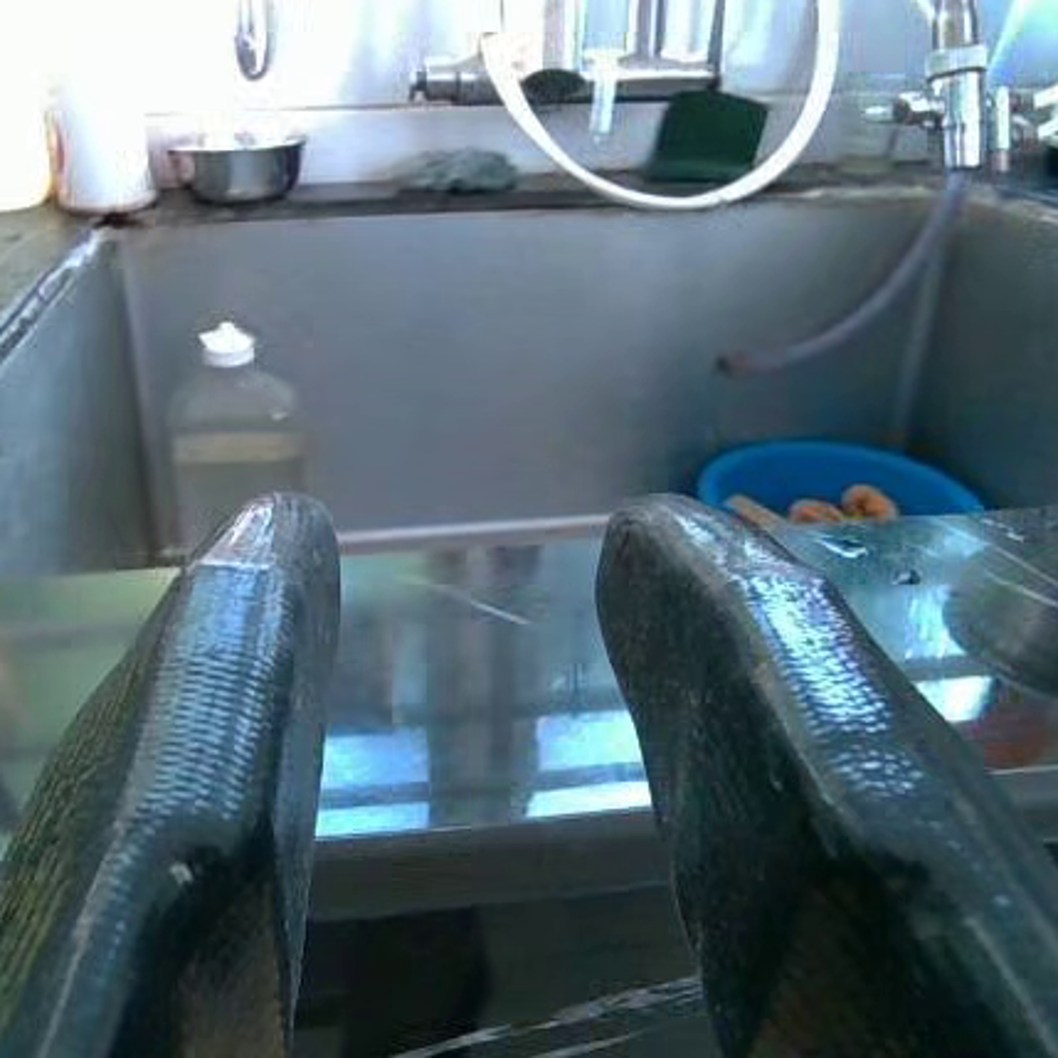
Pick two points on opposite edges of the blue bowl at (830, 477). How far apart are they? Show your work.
Real size: about 14.9 cm
Edges: (701, 475), (953, 480)
Size in the image = sqrt((953 - 701)^2 + (480 - 475)^2) = 252 px
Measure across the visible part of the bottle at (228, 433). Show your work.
Real size: about 7.4 cm
Edges: (171, 438), (298, 428)
Size in the image = sqrt((298 - 171)^2 + (438 - 428)^2) = 127 px
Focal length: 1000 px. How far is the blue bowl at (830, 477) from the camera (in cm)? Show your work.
Depth = focal length * real size / size in the image = 1000 * 14.9 / 252 = 59.1 cm
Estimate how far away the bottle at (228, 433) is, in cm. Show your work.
Depth = focal length * real size / size in the image = 1000 * 7.4 / 127 = 58.3 cm
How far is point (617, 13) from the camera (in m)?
0.591
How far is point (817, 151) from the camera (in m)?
0.644
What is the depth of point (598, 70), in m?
0.544
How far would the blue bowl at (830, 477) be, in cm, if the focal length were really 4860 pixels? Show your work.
Depth = focal length * real size / size in the image = 4860 * 14.9 / 252 = 287.4 cm
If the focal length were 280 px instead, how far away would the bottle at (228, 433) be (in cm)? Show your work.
Depth = focal length * real size / size in the image = 280 * 7.4 / 127 = 16.3 cm
